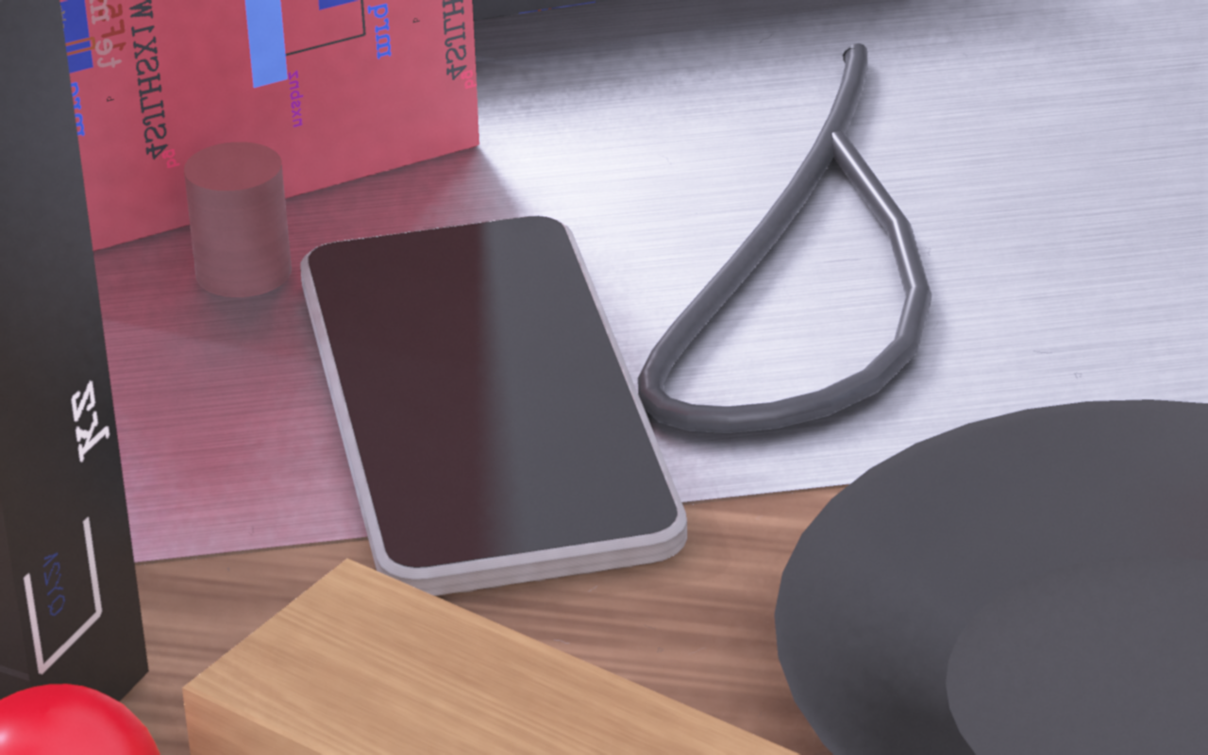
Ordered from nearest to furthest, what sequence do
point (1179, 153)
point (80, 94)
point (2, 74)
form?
point (2, 74) → point (80, 94) → point (1179, 153)

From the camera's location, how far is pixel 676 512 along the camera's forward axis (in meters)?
0.74

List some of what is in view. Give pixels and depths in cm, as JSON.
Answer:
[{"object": "cylinder", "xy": [238, 219], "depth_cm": 82.2}]

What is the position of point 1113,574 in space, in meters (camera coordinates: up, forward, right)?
(-0.043, 0.724, 0.113)

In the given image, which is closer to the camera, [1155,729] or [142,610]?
[1155,729]

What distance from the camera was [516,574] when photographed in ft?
2.39

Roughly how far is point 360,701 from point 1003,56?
1.208 ft

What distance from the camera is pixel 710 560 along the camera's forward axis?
2.423ft

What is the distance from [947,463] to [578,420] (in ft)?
0.30

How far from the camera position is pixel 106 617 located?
68.6cm

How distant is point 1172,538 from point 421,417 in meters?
0.18

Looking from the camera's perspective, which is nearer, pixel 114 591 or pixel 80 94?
pixel 114 591

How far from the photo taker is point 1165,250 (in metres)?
0.84

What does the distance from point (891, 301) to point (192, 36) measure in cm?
19.1

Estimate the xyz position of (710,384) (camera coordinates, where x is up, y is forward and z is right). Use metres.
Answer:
(-0.002, 0.796, 0.026)

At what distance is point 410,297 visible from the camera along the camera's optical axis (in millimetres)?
817

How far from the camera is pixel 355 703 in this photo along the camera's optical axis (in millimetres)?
638

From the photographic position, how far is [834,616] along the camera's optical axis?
69.3cm
